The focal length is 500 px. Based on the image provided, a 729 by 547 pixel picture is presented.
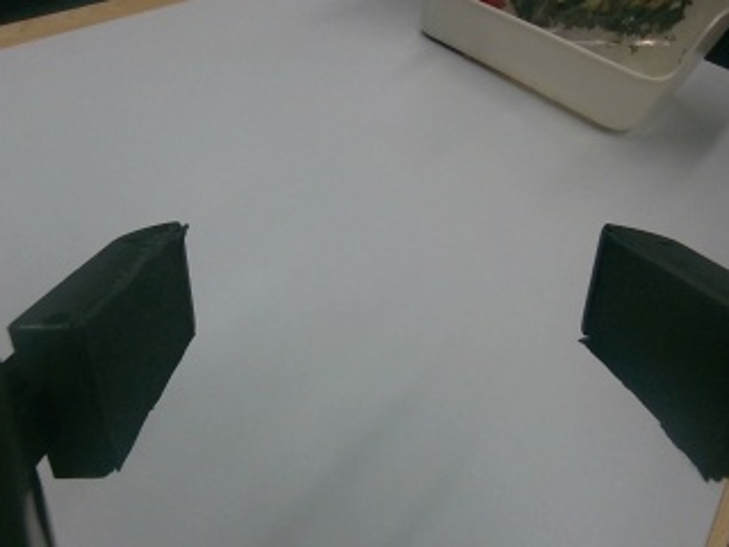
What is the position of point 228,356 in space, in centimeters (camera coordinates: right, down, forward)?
(-6.1, 3.7, 22.1)

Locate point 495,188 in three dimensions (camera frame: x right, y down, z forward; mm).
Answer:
(86, -56, 328)

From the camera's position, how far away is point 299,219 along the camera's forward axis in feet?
0.929

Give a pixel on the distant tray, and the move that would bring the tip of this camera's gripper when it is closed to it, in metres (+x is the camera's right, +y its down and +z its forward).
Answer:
(579, 87), offset (0.163, -0.139, 0.275)

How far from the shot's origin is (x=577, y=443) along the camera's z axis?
8.67 inches

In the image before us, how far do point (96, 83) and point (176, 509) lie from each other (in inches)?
11.72

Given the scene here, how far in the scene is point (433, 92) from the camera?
39.6 cm

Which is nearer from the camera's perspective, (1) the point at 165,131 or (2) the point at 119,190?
(2) the point at 119,190

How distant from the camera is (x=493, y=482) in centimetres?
20.3

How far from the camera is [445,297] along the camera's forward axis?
0.262 meters

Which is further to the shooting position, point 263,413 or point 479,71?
point 479,71

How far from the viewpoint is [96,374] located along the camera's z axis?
6.5 cm

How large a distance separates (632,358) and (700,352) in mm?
14

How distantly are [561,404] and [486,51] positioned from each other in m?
0.311

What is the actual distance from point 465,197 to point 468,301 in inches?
3.34

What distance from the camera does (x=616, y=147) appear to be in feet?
1.254

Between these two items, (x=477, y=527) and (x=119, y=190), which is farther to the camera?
(x=119, y=190)

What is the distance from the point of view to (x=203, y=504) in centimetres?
18.0
